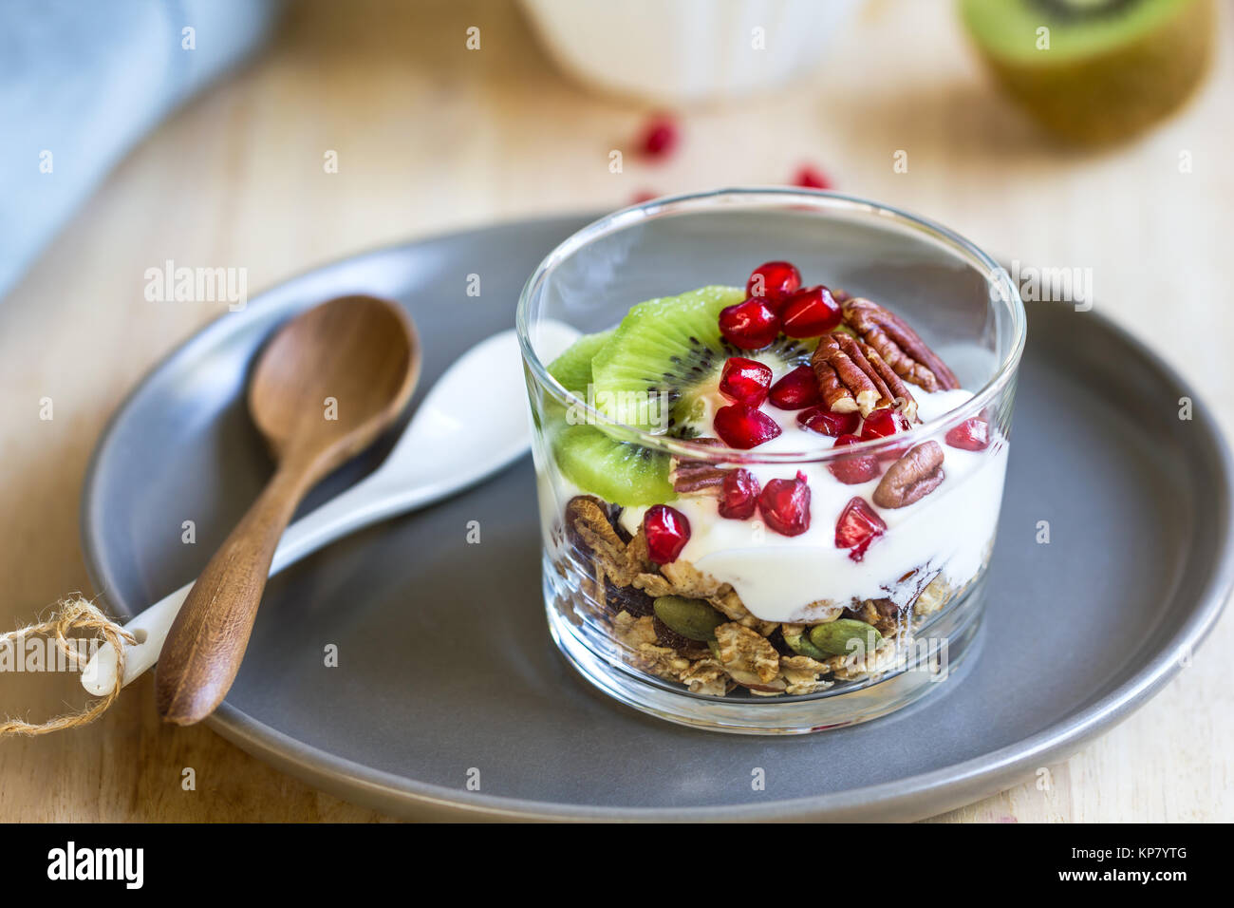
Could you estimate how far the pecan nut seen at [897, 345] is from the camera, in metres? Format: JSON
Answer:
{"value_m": 0.323}
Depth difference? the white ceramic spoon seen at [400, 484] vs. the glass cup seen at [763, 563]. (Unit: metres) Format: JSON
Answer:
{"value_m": 0.072}
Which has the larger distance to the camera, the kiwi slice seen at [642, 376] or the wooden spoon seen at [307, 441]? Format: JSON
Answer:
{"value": "wooden spoon"}
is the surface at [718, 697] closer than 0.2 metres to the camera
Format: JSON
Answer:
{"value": false}
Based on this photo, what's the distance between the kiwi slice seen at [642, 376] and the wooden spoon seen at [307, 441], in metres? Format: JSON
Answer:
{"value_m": 0.084}
